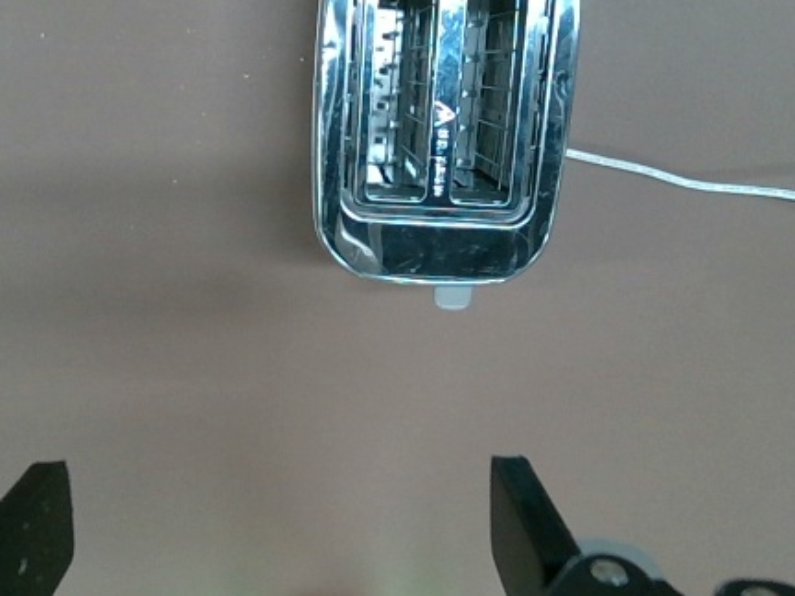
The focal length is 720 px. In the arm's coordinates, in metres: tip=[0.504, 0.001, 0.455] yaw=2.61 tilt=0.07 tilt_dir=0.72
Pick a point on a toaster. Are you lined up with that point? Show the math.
Toaster: at (451, 127)
Where the gripper would land: (317, 223)
Error right in the image ~ 0.082 m
Error up in the image ~ 0.058 m
Image right, in the arm's axes = (cos(yaw), sin(yaw)) = (cos(2.61), sin(2.61)) = (-0.862, 0.507)
Image up, in the arm's axes = (-sin(yaw), cos(yaw)) = (-0.507, -0.862)
Move = error right * image right + error up * image up = 0.082 * (-0.862, 0.507) + 0.058 * (-0.507, -0.862) = (-0.100, -0.008) m
New position = tip + move = (0.504, 0.001) + (-0.100, -0.008) = (0.404, -0.007) m
Distance to move = sqrt((-0.100)**2 + (-0.008)**2) = 0.100 m
Lined up (within 0.02 m)? 0.100 >= 0.02, so no
